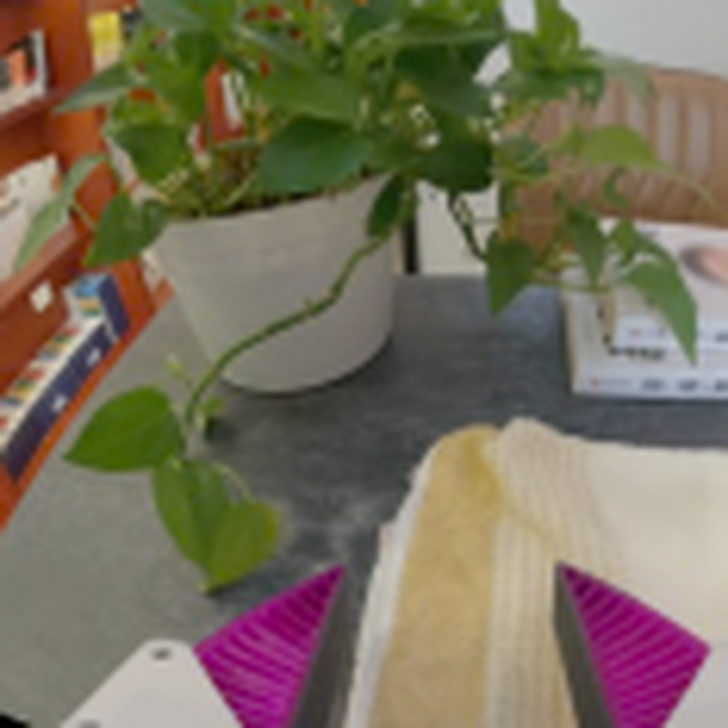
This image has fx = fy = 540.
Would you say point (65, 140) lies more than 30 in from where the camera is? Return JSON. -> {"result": true}
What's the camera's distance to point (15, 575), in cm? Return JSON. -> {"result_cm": 25.5}
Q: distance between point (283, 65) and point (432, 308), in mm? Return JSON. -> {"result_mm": 247}
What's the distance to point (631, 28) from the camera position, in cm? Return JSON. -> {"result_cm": 100.3}
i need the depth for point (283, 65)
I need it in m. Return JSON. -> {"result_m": 0.204}
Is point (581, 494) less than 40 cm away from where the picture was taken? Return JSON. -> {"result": true}
